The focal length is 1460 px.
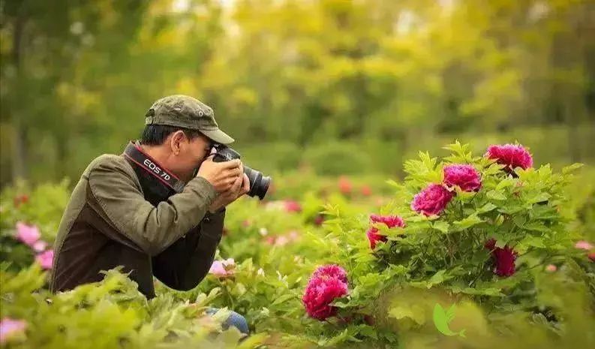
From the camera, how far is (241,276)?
24.3 feet

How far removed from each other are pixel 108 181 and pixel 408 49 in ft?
107

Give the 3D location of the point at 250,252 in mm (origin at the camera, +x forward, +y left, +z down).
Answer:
(9930, 317, 531)

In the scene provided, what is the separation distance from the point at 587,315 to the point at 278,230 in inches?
268

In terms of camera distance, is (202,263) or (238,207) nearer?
(202,263)

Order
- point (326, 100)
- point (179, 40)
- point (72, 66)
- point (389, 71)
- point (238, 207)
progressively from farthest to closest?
1. point (326, 100)
2. point (389, 71)
3. point (179, 40)
4. point (72, 66)
5. point (238, 207)

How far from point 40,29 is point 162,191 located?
780 inches

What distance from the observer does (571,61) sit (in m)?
35.0

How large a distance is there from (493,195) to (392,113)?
1543 inches

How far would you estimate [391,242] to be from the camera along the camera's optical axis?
604cm

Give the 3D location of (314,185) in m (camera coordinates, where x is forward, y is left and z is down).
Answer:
(24.33, -0.28, 0.18)

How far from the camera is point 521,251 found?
6742mm

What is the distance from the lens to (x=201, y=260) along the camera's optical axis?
644cm

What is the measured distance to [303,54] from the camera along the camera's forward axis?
1783 inches

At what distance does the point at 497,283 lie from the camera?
5762 mm

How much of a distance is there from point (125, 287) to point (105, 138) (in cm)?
2332

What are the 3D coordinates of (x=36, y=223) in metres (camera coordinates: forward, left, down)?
(11.12, 1.99, 0.37)

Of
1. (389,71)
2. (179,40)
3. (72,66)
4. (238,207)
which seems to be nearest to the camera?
(238,207)

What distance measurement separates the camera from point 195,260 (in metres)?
6.45

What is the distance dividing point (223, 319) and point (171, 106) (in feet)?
3.47

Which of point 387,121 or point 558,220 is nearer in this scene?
point 558,220

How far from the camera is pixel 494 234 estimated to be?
227 inches

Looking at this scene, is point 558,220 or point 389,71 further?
point 389,71
